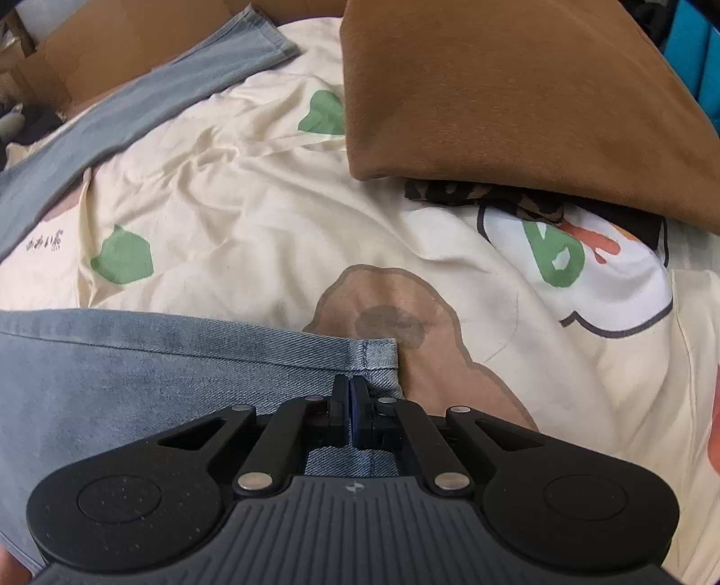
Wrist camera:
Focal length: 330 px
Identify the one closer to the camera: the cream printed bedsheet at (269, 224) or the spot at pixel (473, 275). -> The spot at pixel (473, 275) is closer.
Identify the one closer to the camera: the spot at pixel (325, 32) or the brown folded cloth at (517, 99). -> The brown folded cloth at (517, 99) is closer.
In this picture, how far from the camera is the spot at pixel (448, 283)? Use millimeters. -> That's 150 millimeters.
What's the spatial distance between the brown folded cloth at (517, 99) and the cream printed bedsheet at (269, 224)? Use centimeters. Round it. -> Roughly 15 centimeters.
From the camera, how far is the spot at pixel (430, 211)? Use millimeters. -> Somewhere near 162 millimeters.
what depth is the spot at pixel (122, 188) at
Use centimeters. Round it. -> Approximately 22 centimeters.
